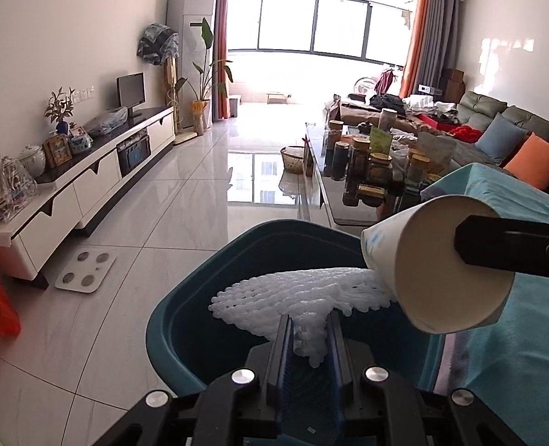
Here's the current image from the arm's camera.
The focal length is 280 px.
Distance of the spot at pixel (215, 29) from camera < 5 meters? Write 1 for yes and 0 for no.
1
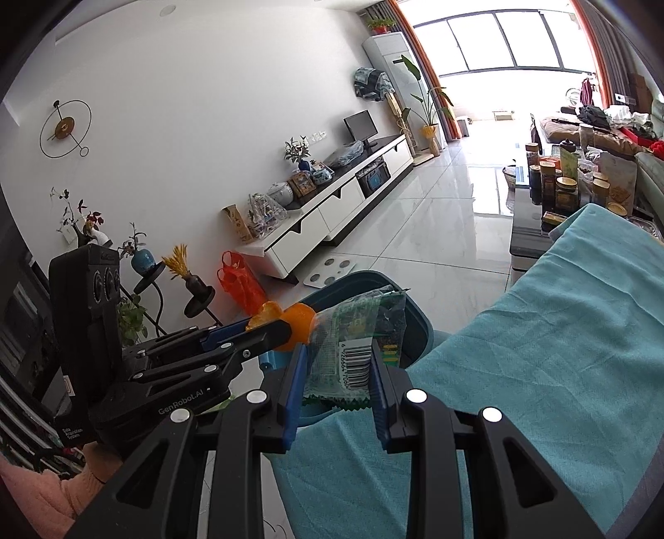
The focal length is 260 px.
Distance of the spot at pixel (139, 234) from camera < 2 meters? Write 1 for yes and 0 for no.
1
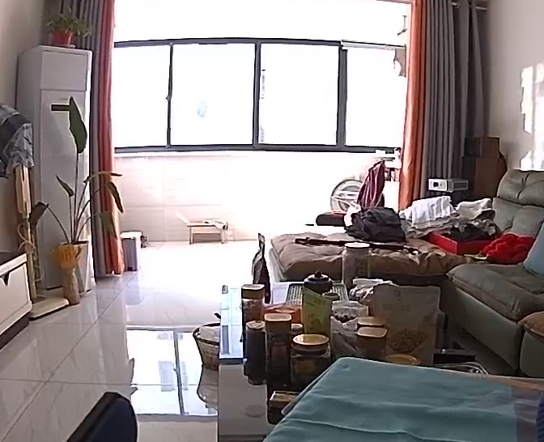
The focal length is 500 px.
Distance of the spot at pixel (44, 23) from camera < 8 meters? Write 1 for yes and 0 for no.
1
